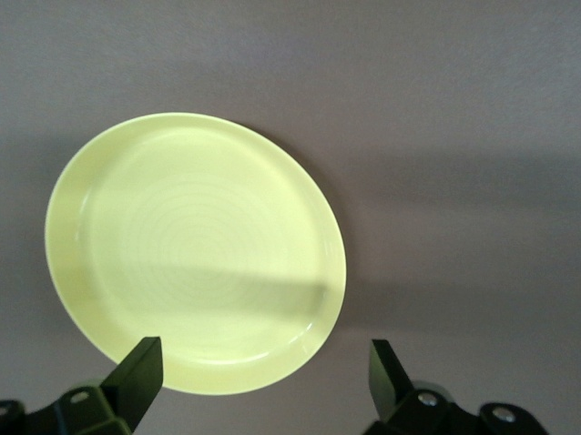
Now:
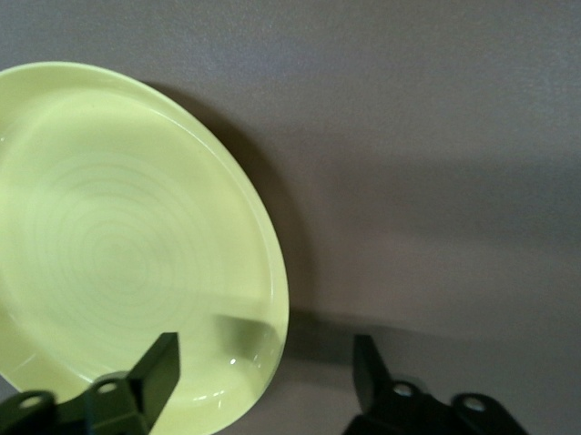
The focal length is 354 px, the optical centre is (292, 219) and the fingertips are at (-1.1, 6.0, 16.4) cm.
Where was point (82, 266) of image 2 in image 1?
[168, 262]
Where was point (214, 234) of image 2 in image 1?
[282, 225]
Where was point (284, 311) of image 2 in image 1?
[342, 276]
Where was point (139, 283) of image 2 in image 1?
[218, 270]
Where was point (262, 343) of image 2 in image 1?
[323, 302]
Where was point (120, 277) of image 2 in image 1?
[202, 267]
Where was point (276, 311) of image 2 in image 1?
[334, 278]
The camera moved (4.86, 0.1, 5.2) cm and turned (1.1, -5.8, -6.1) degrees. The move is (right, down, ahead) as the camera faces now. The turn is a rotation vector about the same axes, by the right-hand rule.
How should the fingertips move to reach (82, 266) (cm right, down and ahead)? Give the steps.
Same point in image 1: (168, 262)
Lens distortion: small
With the camera's turn undone = (168, 262) rotated by (-1.1, 5.8, 6.1) degrees = (203, 256)
Shift in x = 203 - 82 = 121 px
Pixels from centre = 203 - 292 = -89 px
Depth = (focal length * move right - pixels from centre * move ahead) / shift = (354 * 4.86 - (-89) * 5.2) / 121 = (1720.44 - (-462.8)) / 121 = 2183.24 / 121 = 18.0 cm
Right of the camera = (x - centre x) * depth / focal length = (82 - 292) * 18.0 / 354 = -10.7 cm
Down from the camera = (y - centre y) * depth / focal length = (266 - 219) * 18.0 / 354 = 2.4 cm
From the fingertips = (right, down, depth) - fingertips = (-10.7, 2.4, 18.0) - (-1.1, 6.0, 16.4) = (-9.6, -3.6, 1.6) cm
Between the fingers? no
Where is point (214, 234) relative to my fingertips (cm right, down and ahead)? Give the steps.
Same point in image 1: (282, 225)
Lens distortion: small
With the camera's turn undone = (282, 225) rotated by (-1.1, 5.8, 6.1) degrees = (317, 233)
Shift in x = 317 - 214 = 103 px
Pixels from centre = 317 - 292 = 25 px
Depth = (focal length * move right - pixels from centre * move ahead) / shift = (354 * 4.86 - 25 * 5.2) / 103 = (1720.44 - 130) / 103 = 1590.44 / 103 = 15.4 cm
Right of the camera = (x - centre x) * depth / focal length = (214 - 292) * 15.4 / 354 = -3.4 cm
Down from the camera = (y - centre y) * depth / focal length = (234 - 219) * 15.4 / 354 = 0.7 cm
From the fingertips = (right, down, depth) - fingertips = (-3.4, 0.7, 15.4) - (-1.1, 6.0, 16.4) = (-2.3, -5.3, -1.0) cm
Between the fingers? no
